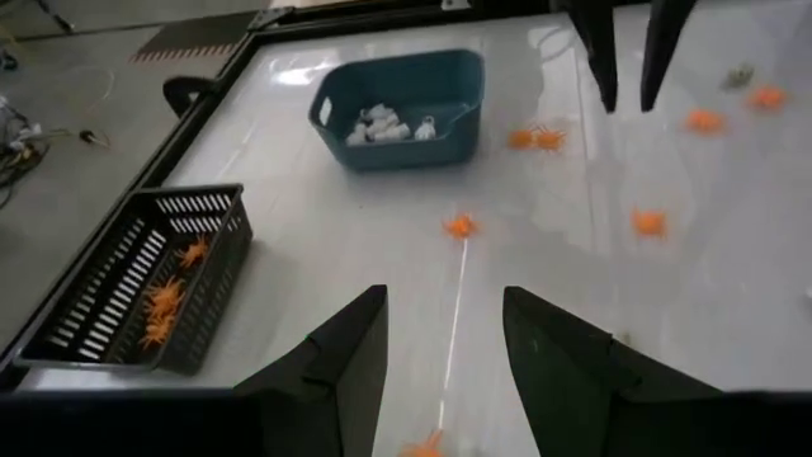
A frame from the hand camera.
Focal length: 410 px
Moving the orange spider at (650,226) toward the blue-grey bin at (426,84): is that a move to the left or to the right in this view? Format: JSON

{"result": "left"}

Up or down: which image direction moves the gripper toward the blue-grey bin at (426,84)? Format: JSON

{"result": "up"}

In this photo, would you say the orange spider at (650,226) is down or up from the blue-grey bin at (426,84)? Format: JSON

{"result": "down"}

